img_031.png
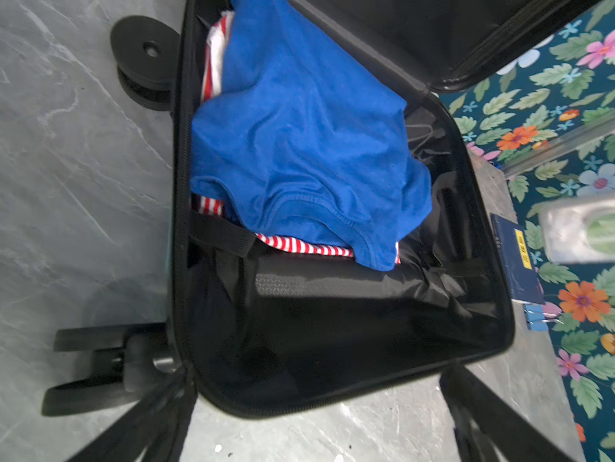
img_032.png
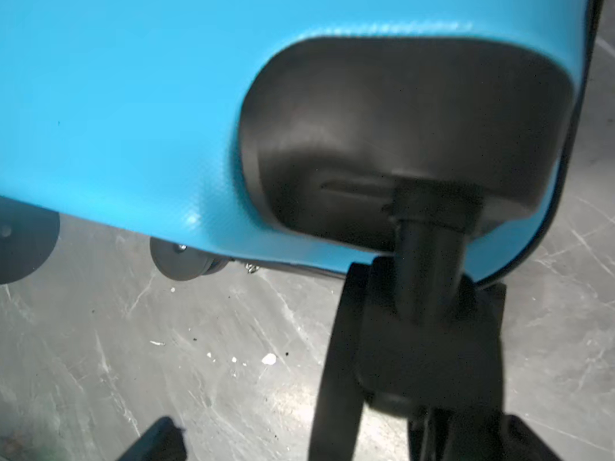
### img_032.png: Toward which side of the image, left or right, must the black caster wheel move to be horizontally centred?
left

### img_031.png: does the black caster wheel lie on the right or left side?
left

